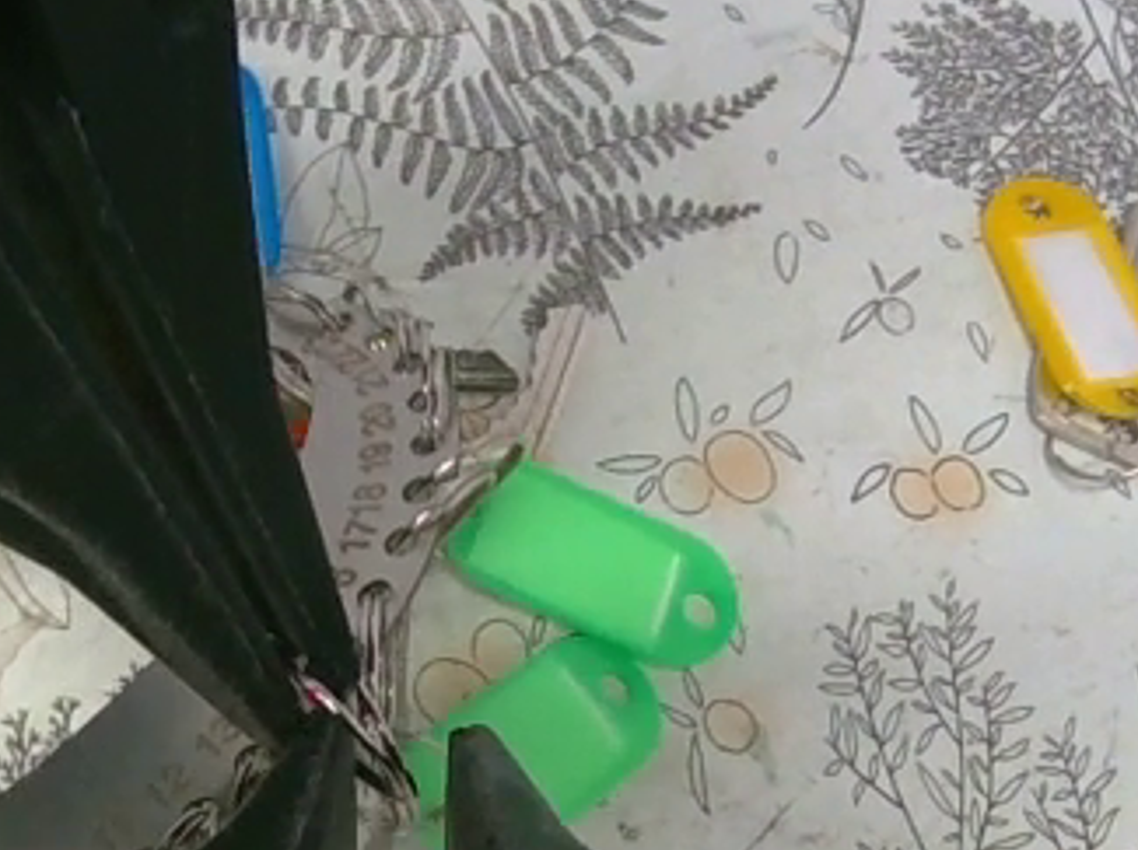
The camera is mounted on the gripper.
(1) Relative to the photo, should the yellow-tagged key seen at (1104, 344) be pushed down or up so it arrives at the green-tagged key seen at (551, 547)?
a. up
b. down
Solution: b
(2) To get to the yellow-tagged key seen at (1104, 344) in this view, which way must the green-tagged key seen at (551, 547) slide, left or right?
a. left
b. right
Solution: b
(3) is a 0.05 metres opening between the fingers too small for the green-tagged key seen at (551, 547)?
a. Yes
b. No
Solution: b
